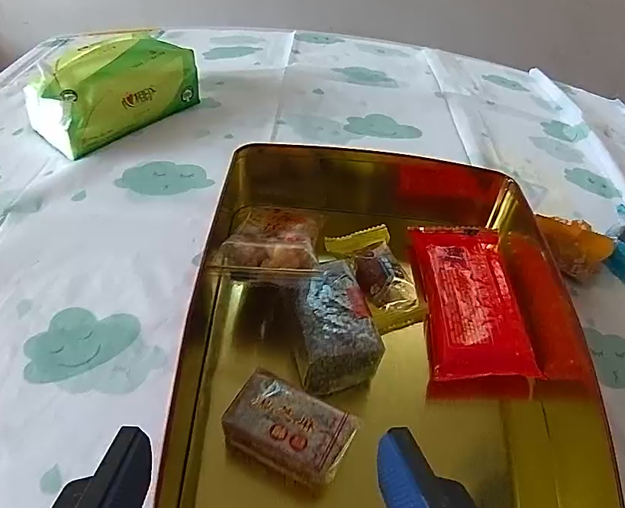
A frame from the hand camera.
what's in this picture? A gripper is over a gold tray holding several wrapped snacks, on a table with a patterned cloth and a green pack of tissues.
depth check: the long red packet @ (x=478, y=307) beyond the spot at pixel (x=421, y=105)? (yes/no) No
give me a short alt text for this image Wrapped snacks in a gold tray
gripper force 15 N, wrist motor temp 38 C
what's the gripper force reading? The gripper force is 15 N.
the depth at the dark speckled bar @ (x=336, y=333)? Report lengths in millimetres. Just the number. 207
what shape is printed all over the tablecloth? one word Clouds
